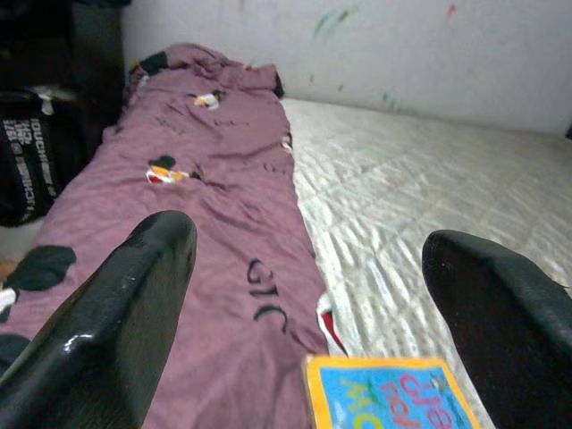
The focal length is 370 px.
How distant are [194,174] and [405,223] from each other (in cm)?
42.2

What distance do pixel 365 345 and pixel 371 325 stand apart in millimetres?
35

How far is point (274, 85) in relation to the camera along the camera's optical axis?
122.2cm

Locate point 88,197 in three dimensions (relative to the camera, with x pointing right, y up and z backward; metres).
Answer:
(-0.329, 0.025, -0.595)

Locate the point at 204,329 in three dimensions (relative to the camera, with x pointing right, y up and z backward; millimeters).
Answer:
(-84, -116, -362)

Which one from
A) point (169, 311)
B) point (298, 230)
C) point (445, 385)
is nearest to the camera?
point (169, 311)

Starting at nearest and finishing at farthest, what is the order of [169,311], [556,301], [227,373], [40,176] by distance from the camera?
[556,301] → [169,311] → [227,373] → [40,176]

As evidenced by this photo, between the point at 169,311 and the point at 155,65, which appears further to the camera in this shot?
the point at 155,65

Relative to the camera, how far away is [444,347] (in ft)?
1.528

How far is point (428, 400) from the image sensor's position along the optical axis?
1.271 ft

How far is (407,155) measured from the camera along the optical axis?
1.042 meters

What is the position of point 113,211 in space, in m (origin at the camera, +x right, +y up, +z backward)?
(-0.276, 0.003, -0.573)

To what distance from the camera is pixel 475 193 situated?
90.0 cm

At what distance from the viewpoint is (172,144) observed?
0.790 meters

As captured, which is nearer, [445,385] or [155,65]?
[445,385]

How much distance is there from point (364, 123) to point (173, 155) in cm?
71.8

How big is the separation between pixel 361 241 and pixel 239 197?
0.753 ft

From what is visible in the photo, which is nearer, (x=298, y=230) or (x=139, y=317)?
(x=139, y=317)

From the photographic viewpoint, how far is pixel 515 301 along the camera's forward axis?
0.065 meters

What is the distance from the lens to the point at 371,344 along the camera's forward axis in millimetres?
452

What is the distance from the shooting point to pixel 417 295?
0.543 meters

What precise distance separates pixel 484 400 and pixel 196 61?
4.224 ft

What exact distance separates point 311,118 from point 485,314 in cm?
116.1
